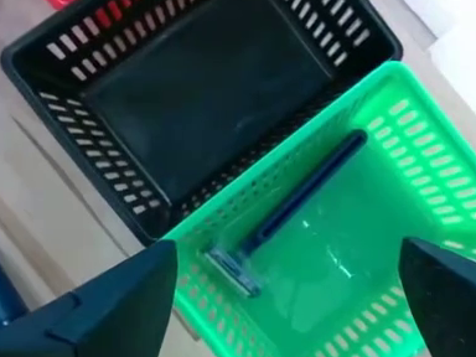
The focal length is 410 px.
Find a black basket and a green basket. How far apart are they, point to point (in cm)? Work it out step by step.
Black basket: at (177, 71), depth ≈ 24.0 cm
Green basket: at (315, 341), depth ≈ 23.7 cm
Difference in the image plane ≈ 17.9 cm
Depth difference = 24.0 − 23.7 = 0.3 cm
Distance = √(difference in the image plane² + depth difference²) = √(17.9² + 0.3²) = 17.9 cm
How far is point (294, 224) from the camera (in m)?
0.240
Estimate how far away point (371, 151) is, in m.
0.245
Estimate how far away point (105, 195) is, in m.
0.180
